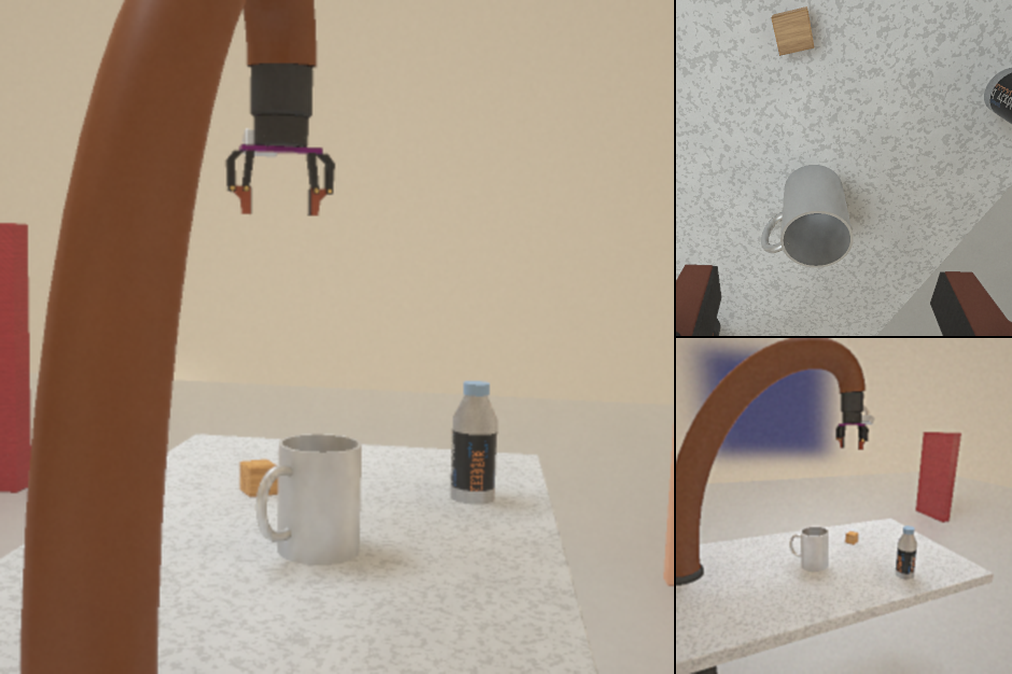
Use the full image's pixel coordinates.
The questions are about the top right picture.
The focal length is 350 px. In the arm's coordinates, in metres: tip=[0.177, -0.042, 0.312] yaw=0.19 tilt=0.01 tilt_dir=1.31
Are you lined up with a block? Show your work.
Block: pixel (793, 30)
Spot straight below the gripper: (806, 64)
Offset right in the image ≈ -0.015 m
Offset up in the image ≈ 0.038 m
Image right, in the arm's axes = (cos(yaw), sin(yaw)) = (cos(0.19), sin(0.19)) = (0.982, 0.189)
Image up, in the arm's axes = (-sin(yaw), cos(yaw)) = (-0.189, 0.982)
Move = offset right × image right + offset up × image up = -0.015 × (0.982, 0.189) + 0.038 × (-0.189, 0.982) = (-0.022, 0.034) m
New position = tip + move = (0.177, -0.042) + (-0.022, 0.034) = (0.155, -0.008) m
Length of the move = √((-0.022)² + 0.034²) = 0.040 m
Lined up (within 0.02 m)? 0.040 ≥ 0.02, so no
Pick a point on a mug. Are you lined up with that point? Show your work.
Mug: pixel (814, 229)
Spot straight below the gripper: (806, 64)
Offset right in the image ≈ 0.017 m
Offset up in the image ≈ -0.197 m
Image right, in the arm's axes = (cos(yaw), sin(yaw)) = (cos(0.19), sin(0.19)) = (0.982, 0.189)
Image up, in the arm's axes = (-sin(yaw), cos(yaw)) = (-0.189, 0.982)
Move = offset right × image right + offset up × image up = 0.017 × (0.982, 0.189) + (-0.197) × (-0.189, 0.982) = (0.054, -0.190) m
New position = tip + move = (0.177, -0.042) + (0.054, -0.190) = (0.231, -0.232) m
Length of the move = √(0.054² + (-0.190)²) = 0.198 m
Lined up (within 0.02 m)? 0.198 ≥ 0.02, so no
